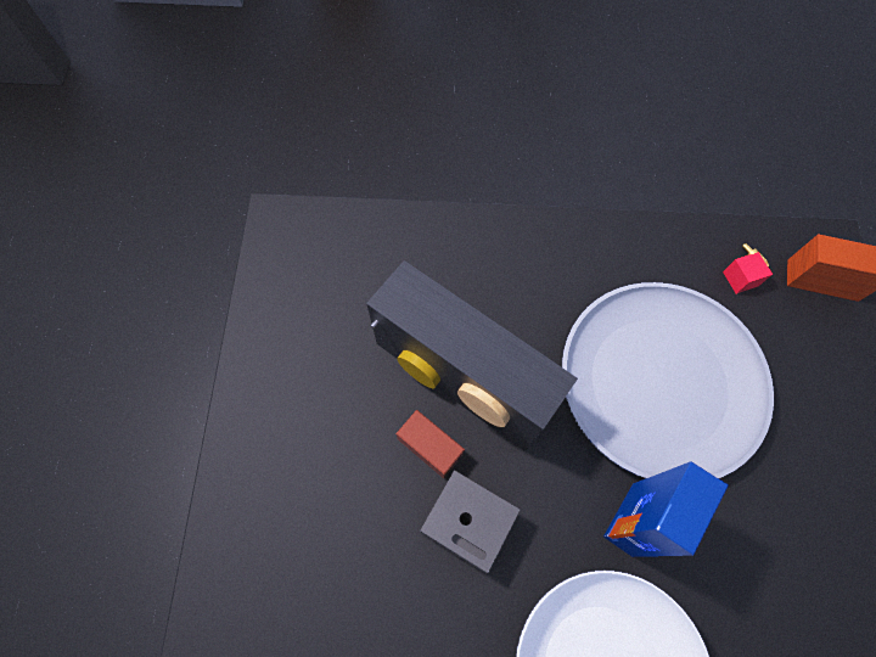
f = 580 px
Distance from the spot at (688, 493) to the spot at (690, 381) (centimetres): 19
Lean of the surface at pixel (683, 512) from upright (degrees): 90
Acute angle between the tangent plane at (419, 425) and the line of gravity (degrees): 90
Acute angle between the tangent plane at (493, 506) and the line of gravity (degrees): 90
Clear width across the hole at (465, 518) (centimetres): 1
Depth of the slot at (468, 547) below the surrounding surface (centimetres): 1
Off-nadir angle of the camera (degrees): 22
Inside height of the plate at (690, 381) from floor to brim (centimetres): 2
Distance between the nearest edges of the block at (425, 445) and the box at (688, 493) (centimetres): 14
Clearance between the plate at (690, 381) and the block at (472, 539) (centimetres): 9
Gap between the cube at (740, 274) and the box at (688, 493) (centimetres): 23
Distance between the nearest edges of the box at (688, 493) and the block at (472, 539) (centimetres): 8
